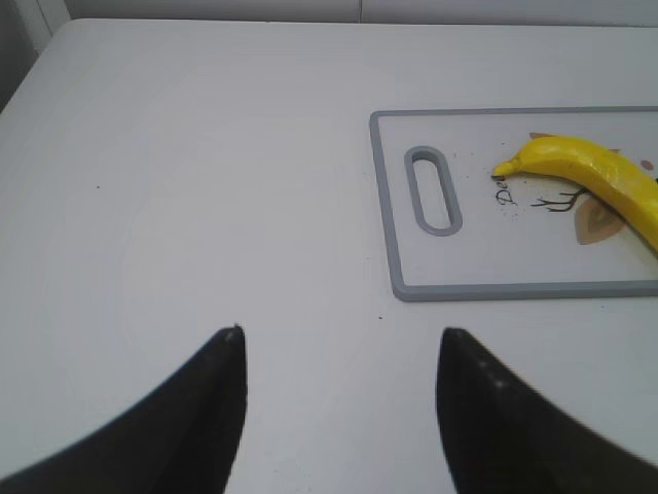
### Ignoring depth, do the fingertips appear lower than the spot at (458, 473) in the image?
no

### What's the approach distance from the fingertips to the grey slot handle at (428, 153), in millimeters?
approximately 387 millimeters

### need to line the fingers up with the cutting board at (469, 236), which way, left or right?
right

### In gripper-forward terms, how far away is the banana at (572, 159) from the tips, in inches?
approximately 14 inches

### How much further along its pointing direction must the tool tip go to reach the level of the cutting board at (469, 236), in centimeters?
approximately 30 centimeters

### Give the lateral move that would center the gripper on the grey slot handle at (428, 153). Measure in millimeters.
right 89 millimeters

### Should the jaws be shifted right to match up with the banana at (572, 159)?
yes

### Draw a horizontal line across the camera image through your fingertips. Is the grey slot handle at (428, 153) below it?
no

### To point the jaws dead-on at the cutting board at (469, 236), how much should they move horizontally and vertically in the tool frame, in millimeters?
right 112 millimeters, then down 80 millimeters

